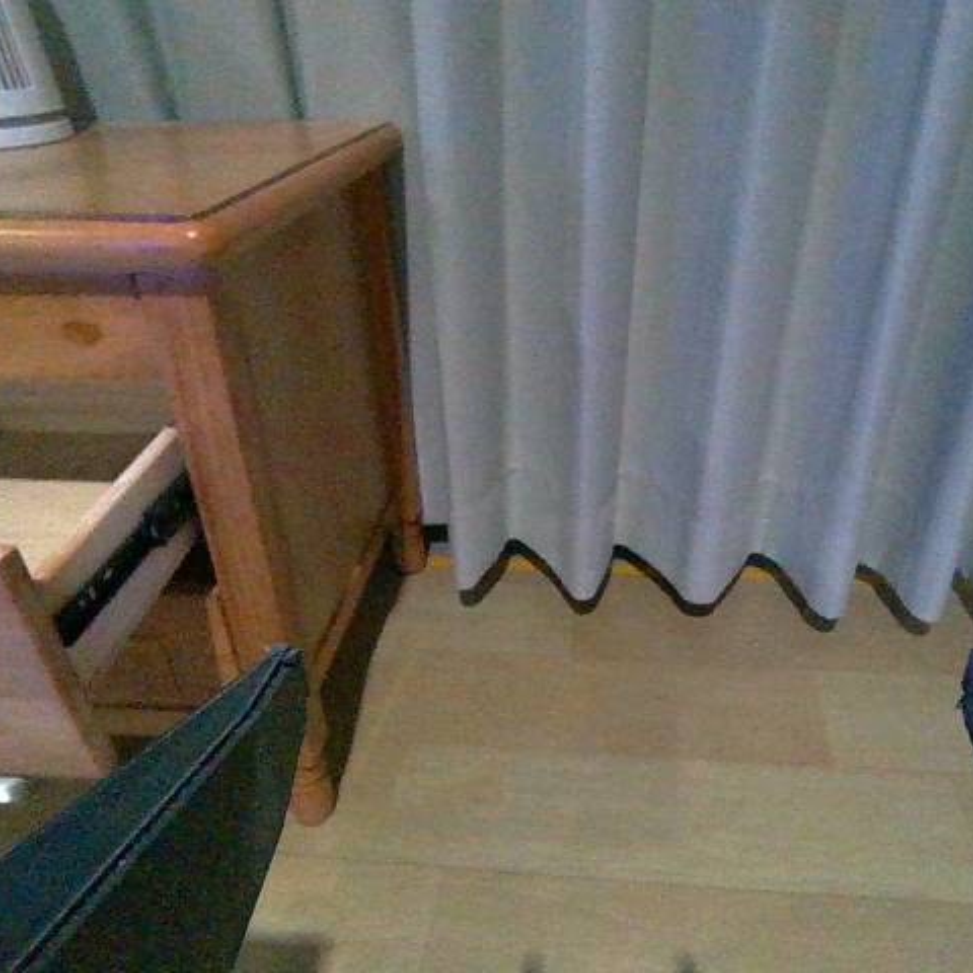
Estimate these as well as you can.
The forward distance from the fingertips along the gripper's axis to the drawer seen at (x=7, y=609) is 19.3 centimeters.
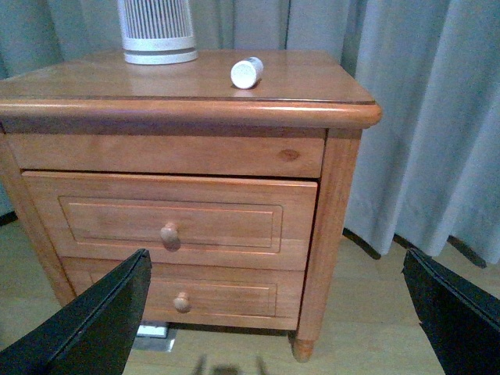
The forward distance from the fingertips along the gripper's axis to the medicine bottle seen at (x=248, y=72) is 29.9 centimeters.
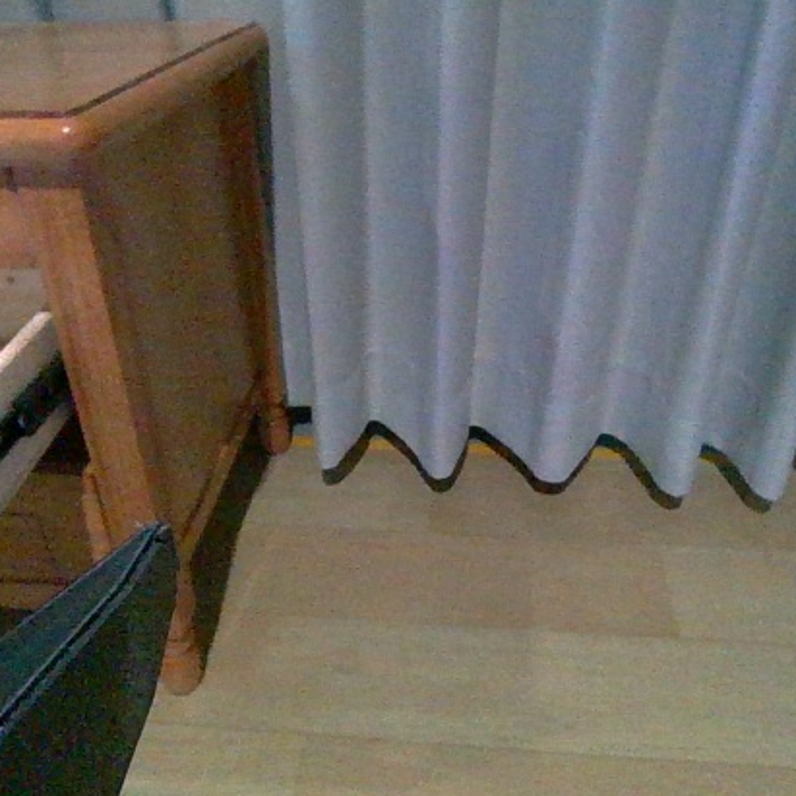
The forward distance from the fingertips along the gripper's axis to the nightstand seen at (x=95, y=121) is 36.7 centimeters.
